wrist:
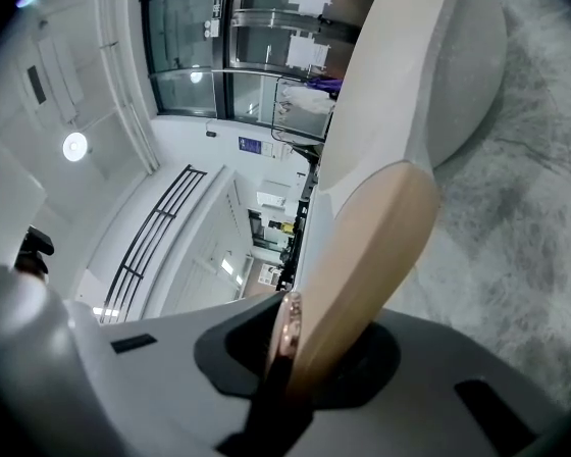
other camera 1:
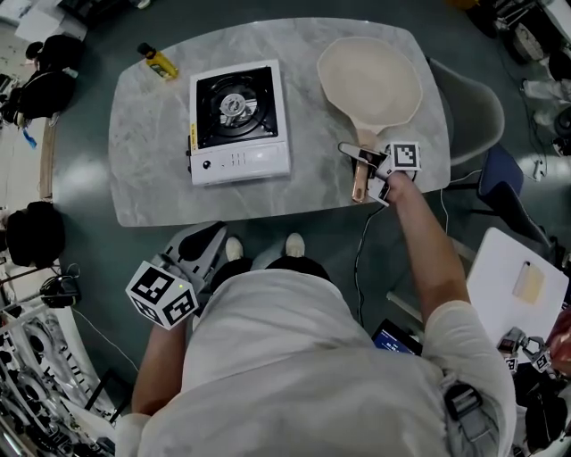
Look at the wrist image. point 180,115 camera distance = 8.2 ft
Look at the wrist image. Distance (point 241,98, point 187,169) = 7.2 ft
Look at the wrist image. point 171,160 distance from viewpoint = 11.1 ft
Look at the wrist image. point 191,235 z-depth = 8.3 ft
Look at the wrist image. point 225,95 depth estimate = 6.9 ft
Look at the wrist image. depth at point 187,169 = 11.1 ft
